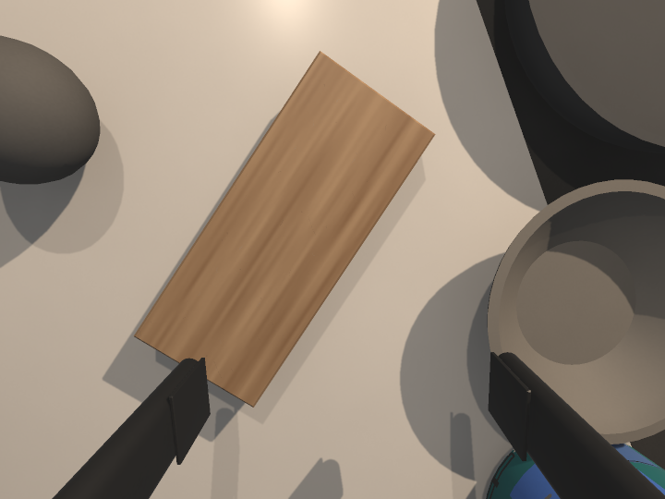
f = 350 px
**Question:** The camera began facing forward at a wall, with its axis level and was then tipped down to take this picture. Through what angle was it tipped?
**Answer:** Roughly 84°

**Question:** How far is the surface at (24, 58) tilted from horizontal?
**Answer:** Roughly 52°

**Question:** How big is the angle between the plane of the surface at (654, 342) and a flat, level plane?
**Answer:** Roughly 41°

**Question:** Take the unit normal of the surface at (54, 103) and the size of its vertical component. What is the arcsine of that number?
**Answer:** Roughly 27°

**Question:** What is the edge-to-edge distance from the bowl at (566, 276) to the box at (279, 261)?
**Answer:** Roughly 4 cm

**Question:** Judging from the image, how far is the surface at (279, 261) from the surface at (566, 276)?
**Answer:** Roughly 12 cm

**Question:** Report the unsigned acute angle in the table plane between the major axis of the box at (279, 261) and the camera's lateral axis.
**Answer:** Roughly 56°

